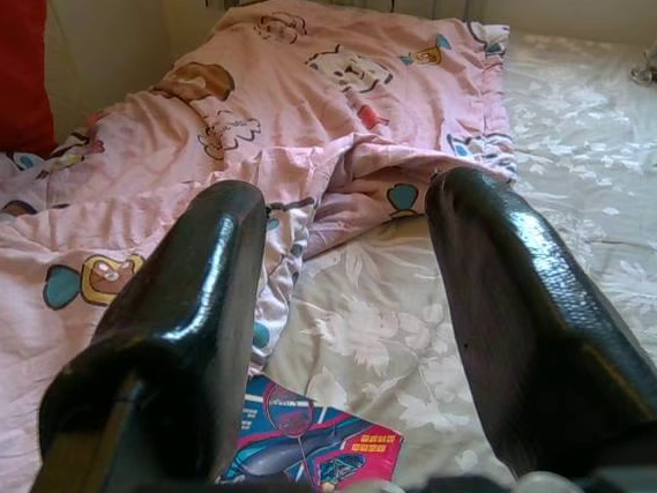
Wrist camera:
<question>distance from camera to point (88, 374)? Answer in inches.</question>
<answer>Looks like 2.4in.</answer>
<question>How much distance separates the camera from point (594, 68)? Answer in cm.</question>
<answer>About 108.3cm from the camera.</answer>
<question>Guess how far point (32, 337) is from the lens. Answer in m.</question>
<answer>0.424m.</answer>
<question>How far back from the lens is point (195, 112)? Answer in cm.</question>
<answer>Its depth is about 79.6cm.</answer>
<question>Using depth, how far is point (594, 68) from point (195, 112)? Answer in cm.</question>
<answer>~93.0cm</answer>
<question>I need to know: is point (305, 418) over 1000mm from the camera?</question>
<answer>no</answer>
